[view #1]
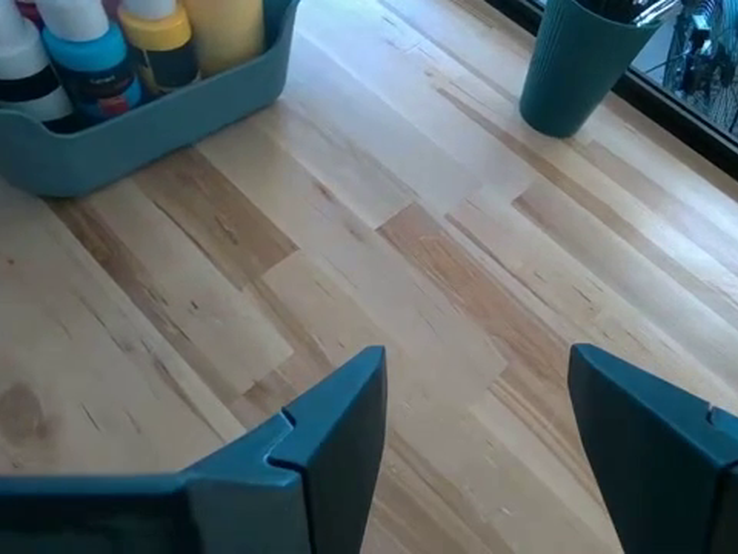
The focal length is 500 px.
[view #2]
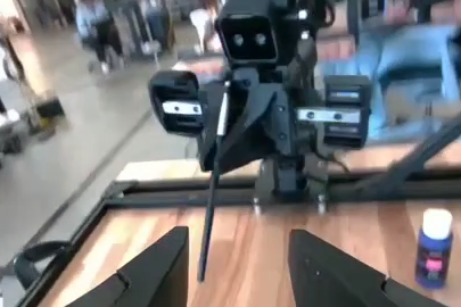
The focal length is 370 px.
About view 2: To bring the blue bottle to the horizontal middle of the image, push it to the left.
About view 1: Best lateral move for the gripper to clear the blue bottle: right.
